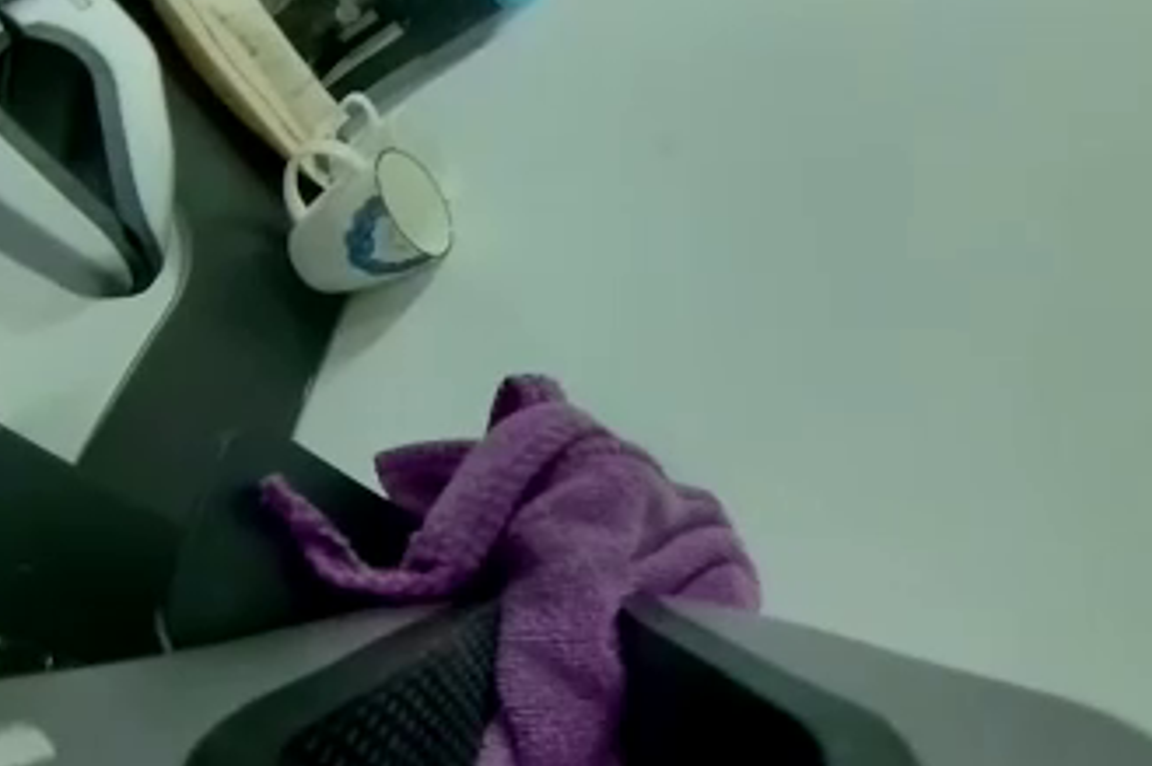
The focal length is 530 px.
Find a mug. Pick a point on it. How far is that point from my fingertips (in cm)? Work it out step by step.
Where the fingertips would meet: at (534, 574), depth ≈ 10.7 cm
Mug: at (379, 218), depth ≈ 30.2 cm
Ahead = object depth - fingertip depth = 30.2 - 10.7 = 19.5 cm
Right of the fingertips ≈ -10.4 cm
Down from the fingertips ≈ -11.7 cm
Distance = sqrt(ahead^2 + right^2 + down^2) = sqrt(19.5^2 + (-10.4)^2 + (-11.7)^2) = 25.0 cm
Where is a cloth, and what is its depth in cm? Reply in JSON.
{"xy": [583, 529], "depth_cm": 10.5}
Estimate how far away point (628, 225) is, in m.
0.28
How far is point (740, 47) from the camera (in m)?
0.36
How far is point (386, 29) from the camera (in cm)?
77.6
